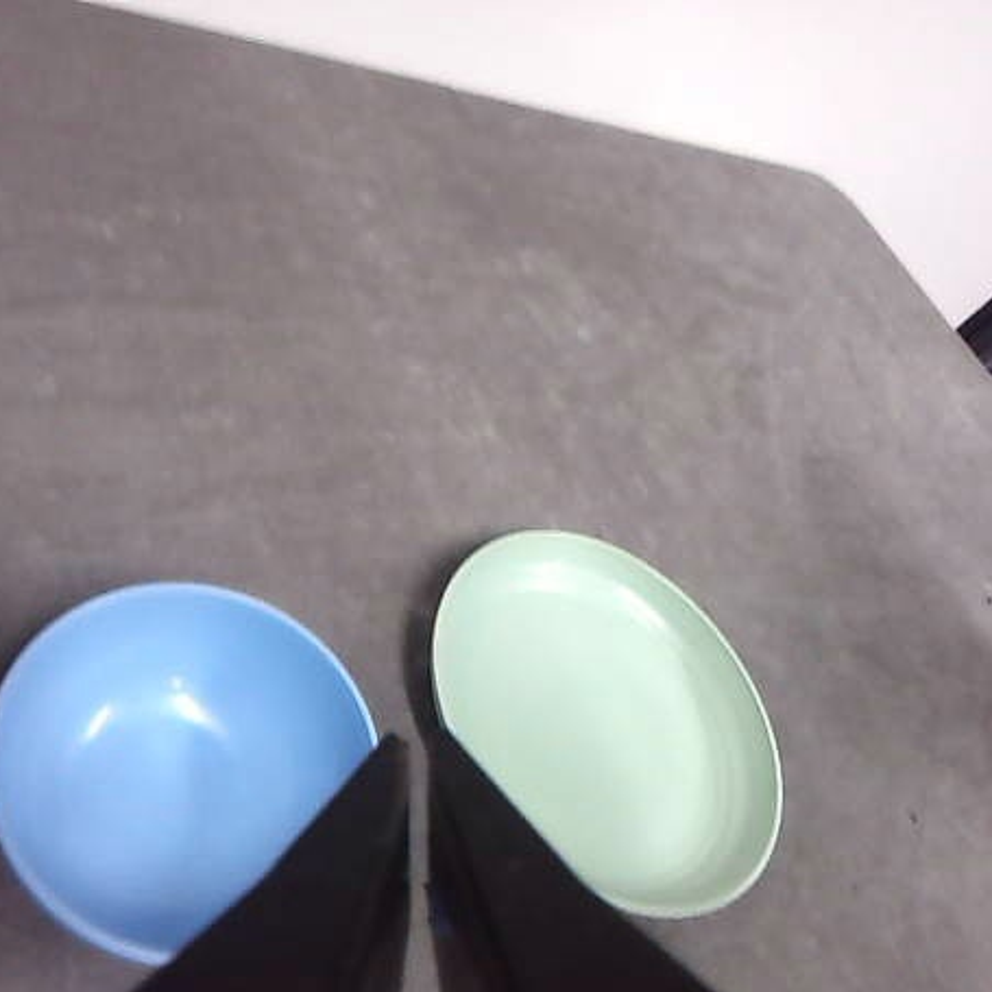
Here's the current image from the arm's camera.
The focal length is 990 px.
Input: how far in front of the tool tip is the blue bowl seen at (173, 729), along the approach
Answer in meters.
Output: Something like 0.236m.
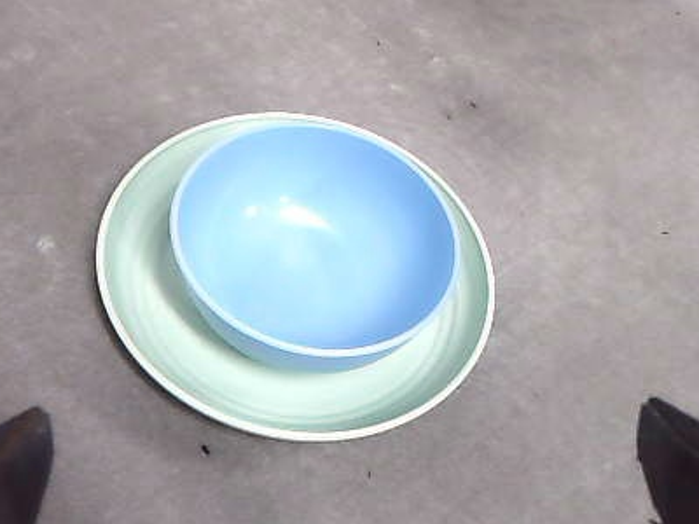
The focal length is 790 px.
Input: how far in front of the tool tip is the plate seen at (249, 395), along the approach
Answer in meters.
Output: Something like 0.215m.
